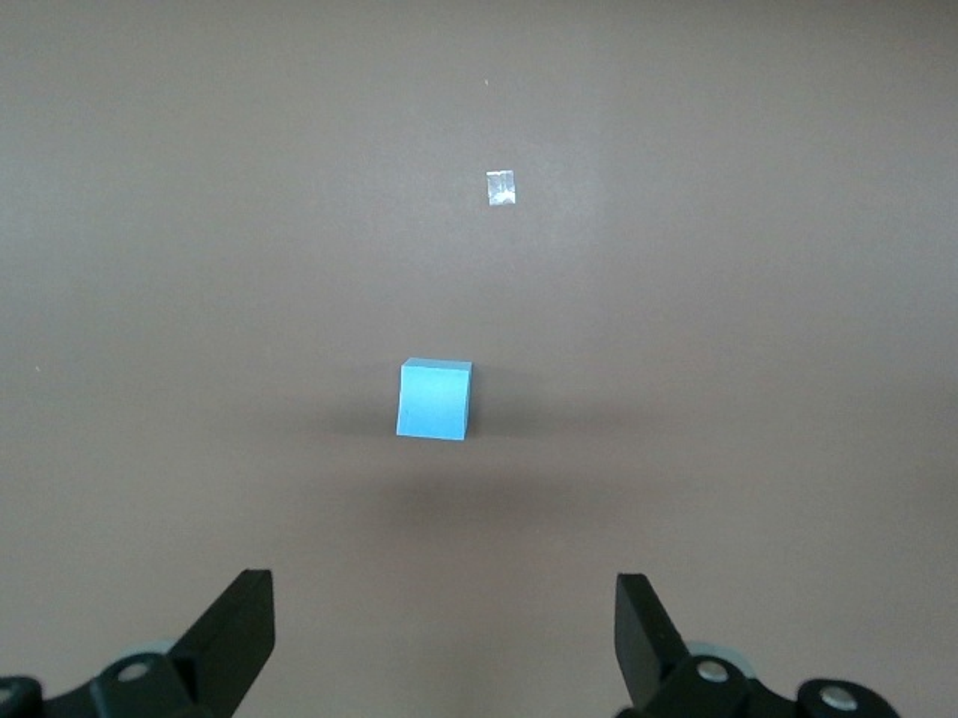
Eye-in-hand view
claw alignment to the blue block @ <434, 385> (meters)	left: 0.032 / up: 0.017
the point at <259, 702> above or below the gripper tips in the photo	below
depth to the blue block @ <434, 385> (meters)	0.492
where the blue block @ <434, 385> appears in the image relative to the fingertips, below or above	above
